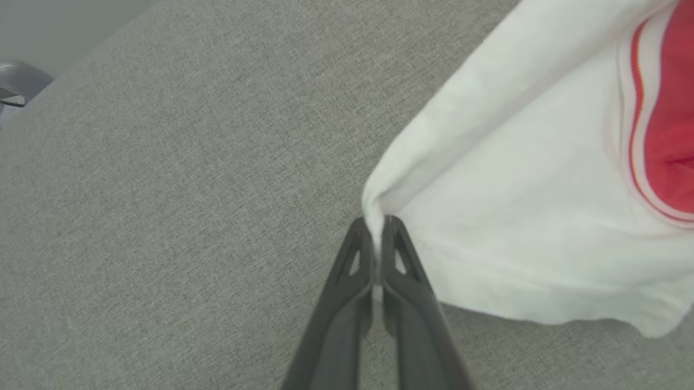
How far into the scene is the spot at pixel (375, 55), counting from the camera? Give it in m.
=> 0.188
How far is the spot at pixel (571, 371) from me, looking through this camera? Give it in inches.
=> 5.5
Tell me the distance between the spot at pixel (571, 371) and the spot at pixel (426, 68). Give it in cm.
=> 15.0
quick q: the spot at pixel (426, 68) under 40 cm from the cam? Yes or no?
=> yes
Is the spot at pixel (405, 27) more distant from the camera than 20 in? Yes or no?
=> no
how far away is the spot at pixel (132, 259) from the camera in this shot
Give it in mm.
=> 198
